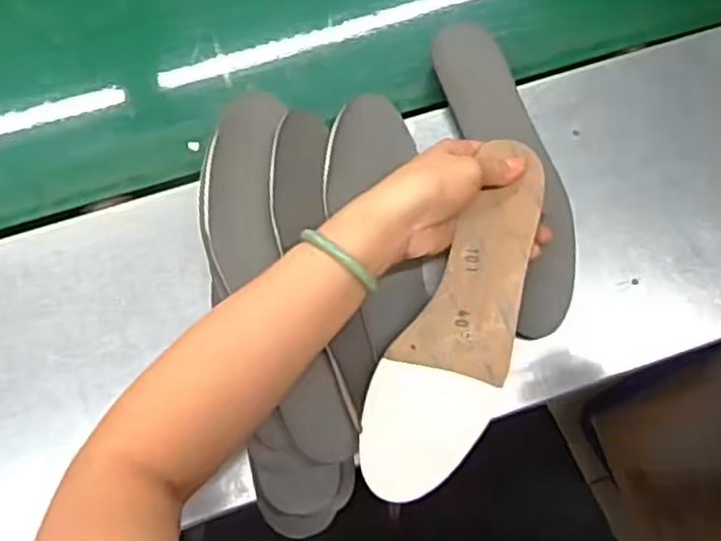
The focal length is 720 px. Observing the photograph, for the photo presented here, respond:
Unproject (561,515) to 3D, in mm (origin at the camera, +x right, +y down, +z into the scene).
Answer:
(166, 202, 592)

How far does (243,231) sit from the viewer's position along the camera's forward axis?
50.6 cm

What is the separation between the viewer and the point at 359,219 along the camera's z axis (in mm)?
453

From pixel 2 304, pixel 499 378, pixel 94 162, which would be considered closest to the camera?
pixel 499 378

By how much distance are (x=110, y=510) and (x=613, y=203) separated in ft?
1.40

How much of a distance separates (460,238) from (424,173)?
2.60 inches

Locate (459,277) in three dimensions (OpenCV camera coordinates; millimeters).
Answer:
(69, 5, 500)

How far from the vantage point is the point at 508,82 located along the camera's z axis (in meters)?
0.58

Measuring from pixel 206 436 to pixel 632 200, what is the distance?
380 mm

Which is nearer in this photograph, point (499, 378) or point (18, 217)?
point (499, 378)

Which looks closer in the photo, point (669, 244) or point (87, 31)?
point (669, 244)

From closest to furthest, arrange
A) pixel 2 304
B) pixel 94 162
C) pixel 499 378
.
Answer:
pixel 499 378 → pixel 2 304 → pixel 94 162

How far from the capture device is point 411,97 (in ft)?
1.97

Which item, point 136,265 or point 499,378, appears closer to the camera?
point 499,378

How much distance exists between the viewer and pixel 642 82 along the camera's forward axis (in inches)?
23.68

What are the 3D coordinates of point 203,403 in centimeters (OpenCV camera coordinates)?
(-8.9, 7.6, 41.2)

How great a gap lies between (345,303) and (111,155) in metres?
0.27

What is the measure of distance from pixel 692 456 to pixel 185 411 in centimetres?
37.3

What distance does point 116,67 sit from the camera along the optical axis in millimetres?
619

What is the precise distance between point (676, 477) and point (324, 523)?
0.895 feet

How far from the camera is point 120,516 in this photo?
14.43 inches

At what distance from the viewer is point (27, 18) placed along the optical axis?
2.069ft

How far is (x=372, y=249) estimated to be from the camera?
1.484 ft
